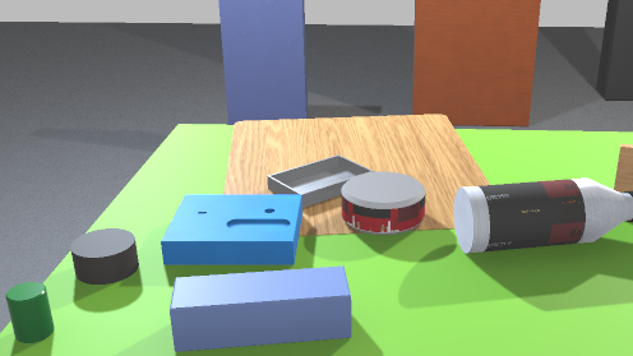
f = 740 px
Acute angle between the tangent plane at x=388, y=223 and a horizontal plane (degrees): 90
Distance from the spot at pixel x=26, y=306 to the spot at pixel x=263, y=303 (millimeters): 178
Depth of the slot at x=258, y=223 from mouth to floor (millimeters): 4
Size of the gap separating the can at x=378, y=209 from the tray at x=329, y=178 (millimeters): 29
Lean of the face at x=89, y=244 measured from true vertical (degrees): 90
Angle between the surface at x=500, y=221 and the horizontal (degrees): 69
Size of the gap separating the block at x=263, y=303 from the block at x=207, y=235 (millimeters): 72
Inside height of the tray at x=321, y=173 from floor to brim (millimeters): 13
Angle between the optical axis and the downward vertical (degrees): 67
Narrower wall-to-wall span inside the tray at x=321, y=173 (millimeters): 61
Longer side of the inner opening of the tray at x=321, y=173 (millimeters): 95
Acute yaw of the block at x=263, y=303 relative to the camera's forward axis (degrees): 86
